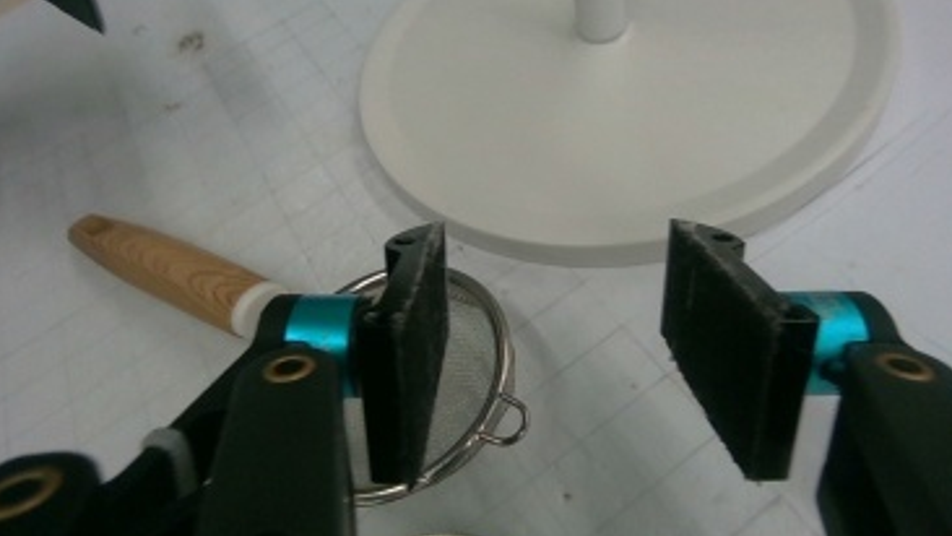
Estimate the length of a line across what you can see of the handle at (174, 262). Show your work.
Physical span ≈ 2.0 cm
Endpoints: (158, 295), (185, 242)
Span in pixels = √((185 − 158)² + (295 − 242)²) = 59 px
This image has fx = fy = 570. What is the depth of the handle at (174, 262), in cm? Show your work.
Distance from the camera = focal length × physical span ÷ span in pixels = 570 × 2.0 ÷ 59 = 19.3 cm
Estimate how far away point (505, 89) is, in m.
0.220
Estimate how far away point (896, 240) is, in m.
0.161
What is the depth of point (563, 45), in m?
0.226
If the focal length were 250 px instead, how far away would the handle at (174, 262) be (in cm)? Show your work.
Distance from the camera = focal length × physical span ÷ span in pixels = 250 × 2.0 ÷ 59 = 8.5 cm
